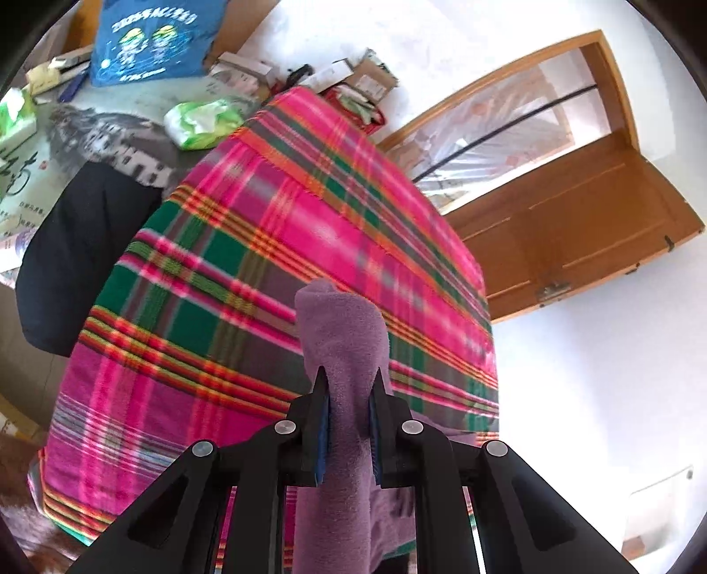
Which is further into the scene, point [323, 353] or point [359, 248]?
Point [359, 248].
Which is nearer to us in this shot, point [348, 517] or point [437, 76]?
Point [348, 517].
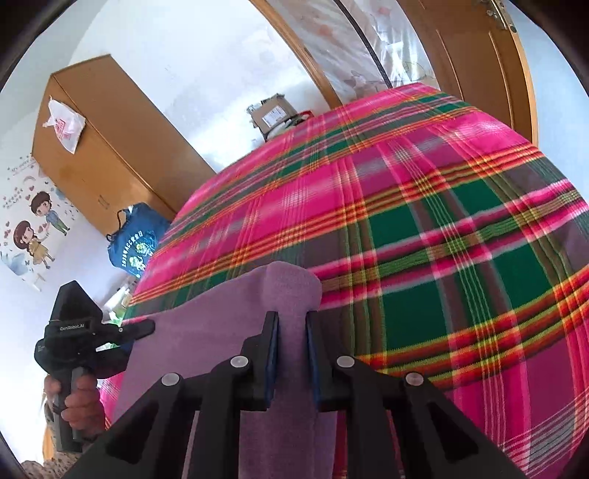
Which is further into the scene, point [470, 173] or point [224, 203]?
Point [224, 203].
Which is nearer to us in this shot, point [475, 167] or point [256, 139]?
Point [475, 167].
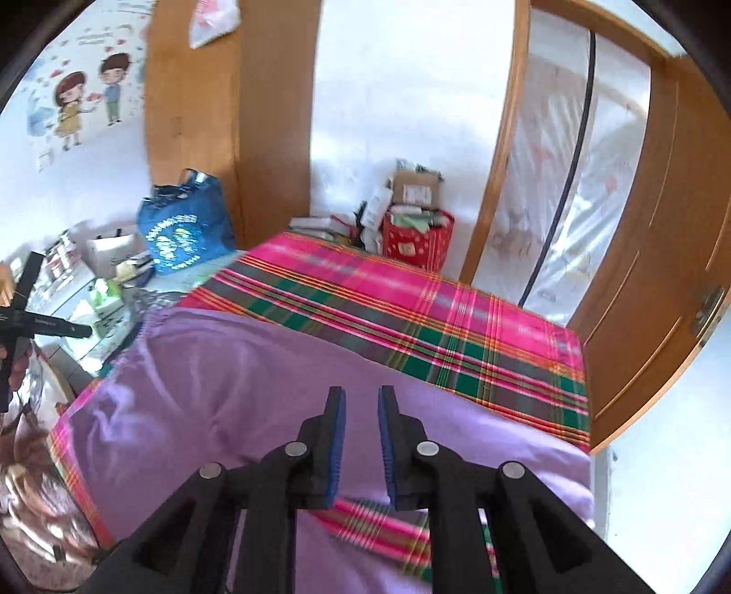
Which is further into the scene, point [381, 92] or point [226, 466]?
Point [381, 92].
Which is nearer to us in this shot, point [192, 402] or point [263, 283]?
Point [192, 402].
